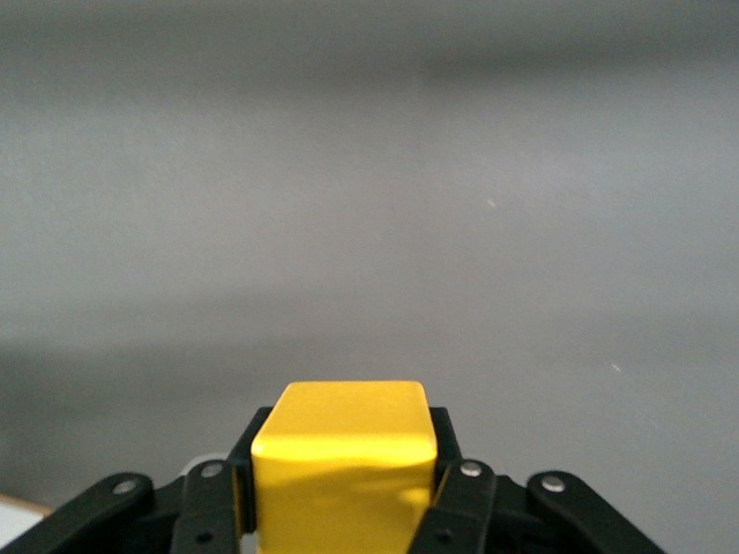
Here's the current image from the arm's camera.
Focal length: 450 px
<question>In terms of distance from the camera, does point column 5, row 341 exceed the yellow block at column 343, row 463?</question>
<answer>yes</answer>
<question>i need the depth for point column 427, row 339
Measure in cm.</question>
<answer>49.0</answer>
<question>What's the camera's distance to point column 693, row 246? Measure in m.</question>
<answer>0.460</answer>
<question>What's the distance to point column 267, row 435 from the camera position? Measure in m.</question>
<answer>0.121</answer>
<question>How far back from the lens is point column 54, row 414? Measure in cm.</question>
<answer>52.6</answer>
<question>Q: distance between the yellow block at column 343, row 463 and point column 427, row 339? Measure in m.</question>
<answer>0.379</answer>
